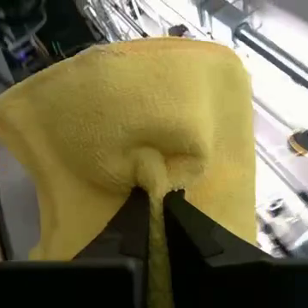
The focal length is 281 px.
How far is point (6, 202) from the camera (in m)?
0.794
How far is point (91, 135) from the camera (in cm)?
10.0
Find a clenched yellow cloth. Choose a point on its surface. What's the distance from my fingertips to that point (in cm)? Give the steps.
Where the fingertips would meet: at (156, 203), depth ≈ 10.9 cm
Clenched yellow cloth: at (139, 128), depth ≈ 9.7 cm
Forward = object depth − fingertip depth = 9.7 − 10.9 = -1.2 cm
Right of the fingertips ≈ -0.7 cm
Down from the fingertips ≈ -2.8 cm
Total distance = √(forward² + right² + down²) = √((-1.2)² + (-0.7)² + (-2.8)²) = 3.1 cm
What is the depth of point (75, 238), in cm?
10.4
